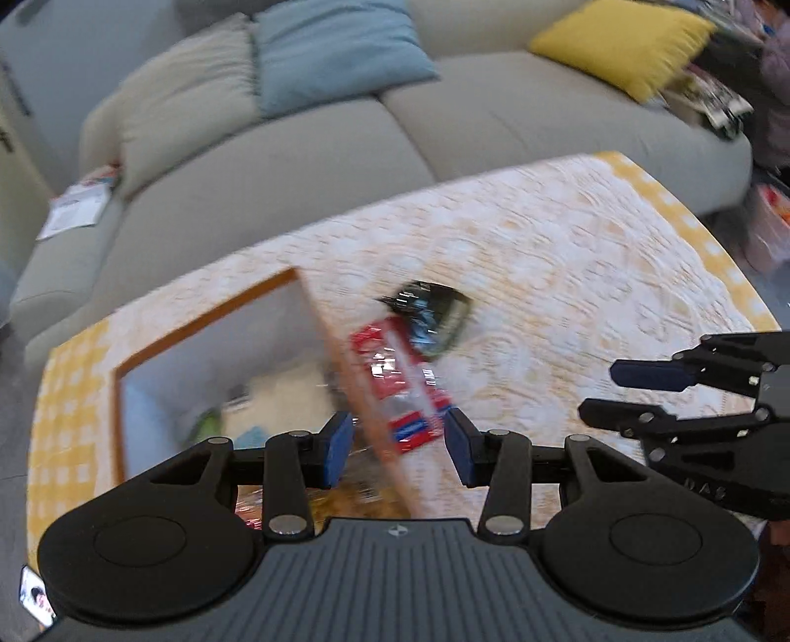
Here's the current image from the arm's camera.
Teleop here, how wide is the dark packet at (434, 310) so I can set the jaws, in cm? 5.9 cm.
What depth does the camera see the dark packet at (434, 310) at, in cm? 35.1 cm.
